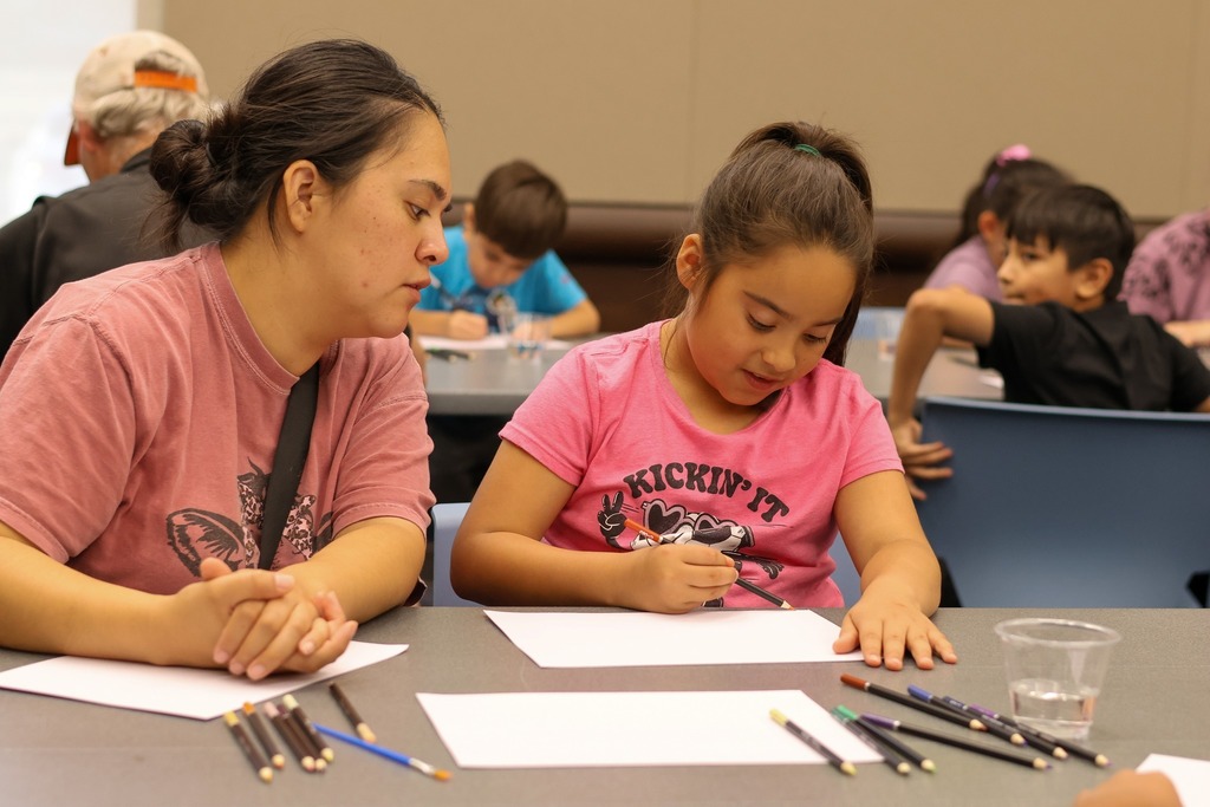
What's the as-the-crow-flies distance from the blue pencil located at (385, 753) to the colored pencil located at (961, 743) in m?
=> Roughly 0.45m.
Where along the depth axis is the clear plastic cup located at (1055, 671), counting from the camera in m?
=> Roughly 1.71m.
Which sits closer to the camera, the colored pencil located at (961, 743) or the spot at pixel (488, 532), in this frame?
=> The colored pencil located at (961, 743).
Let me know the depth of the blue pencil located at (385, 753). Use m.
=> Roughly 1.60m.
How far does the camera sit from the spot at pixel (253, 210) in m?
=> Roughly 2.08m.
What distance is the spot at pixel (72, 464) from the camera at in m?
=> Roughly 1.88m.
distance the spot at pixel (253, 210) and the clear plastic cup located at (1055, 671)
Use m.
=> Roughly 0.90m.
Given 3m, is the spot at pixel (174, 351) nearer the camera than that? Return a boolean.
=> True
